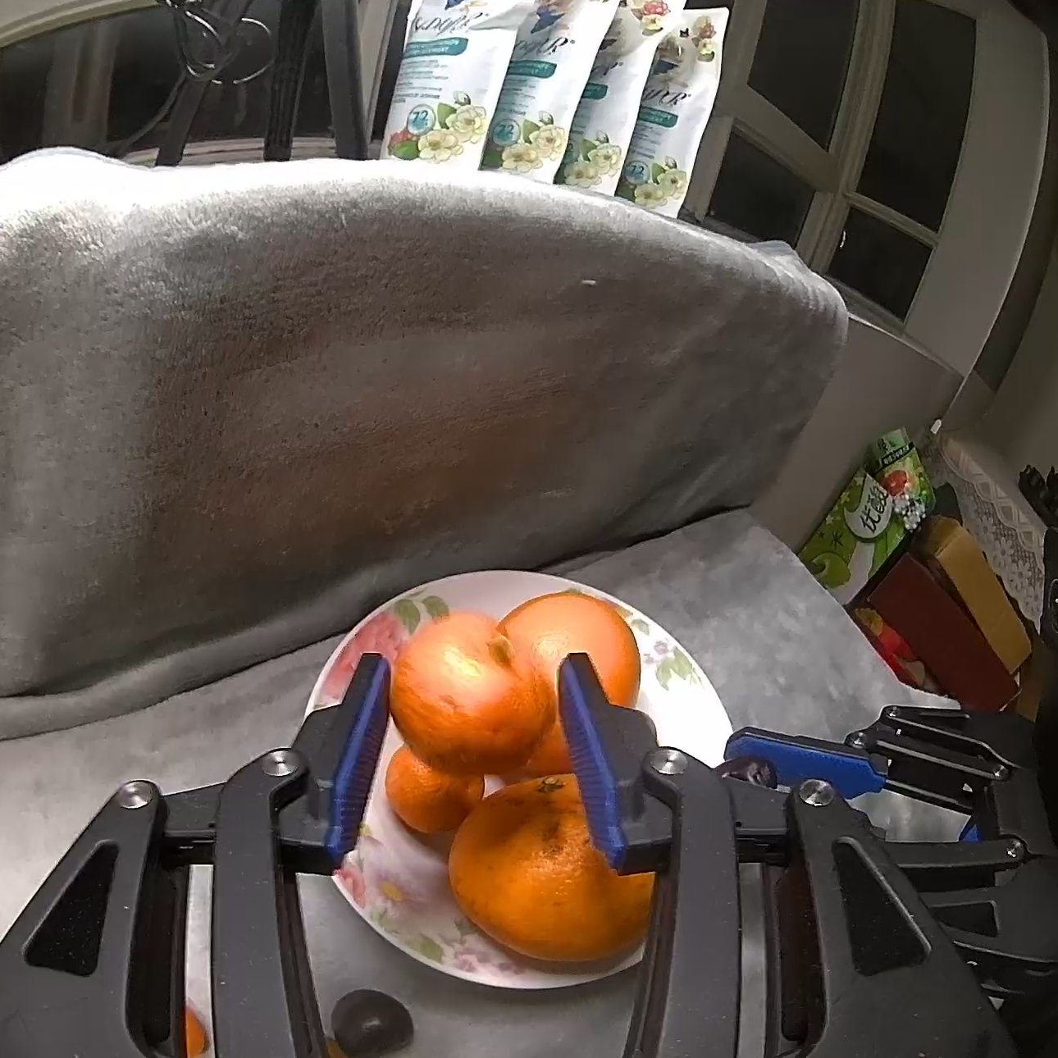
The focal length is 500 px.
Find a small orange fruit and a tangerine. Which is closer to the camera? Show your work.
Small orange fruit: pixel (432, 800), depth ≈ 15.1 cm
Tangerine: pixel (473, 708), depth ≈ 9.5 cm
Compare the depths: 9.5 < 15.1
Closer to the camera: tangerine
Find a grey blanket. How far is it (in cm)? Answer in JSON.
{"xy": [149, 426], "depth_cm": 11.4}
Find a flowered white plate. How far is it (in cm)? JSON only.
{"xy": [395, 874], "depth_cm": 14.1}
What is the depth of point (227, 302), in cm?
10.8
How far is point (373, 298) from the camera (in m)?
0.13
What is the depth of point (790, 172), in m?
1.03
